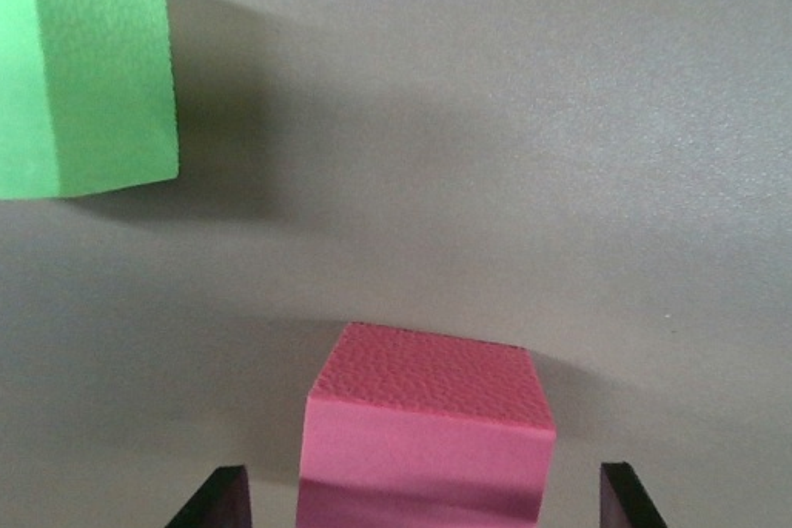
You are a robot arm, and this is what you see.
Suppose the green block at pixel (x=70, y=54) got nudged directly toward the red block at pixel (x=424, y=490). Would it move to the right or left in the image?
right
If the green block at pixel (x=70, y=54) is the target, is a leftward correction in the camera view the wrong move?
no
If a waterline drawn on the image rose steadily from its bottom edge, which of the red block at pixel (x=424, y=490) or the green block at pixel (x=70, y=54) would it reach first?
the red block
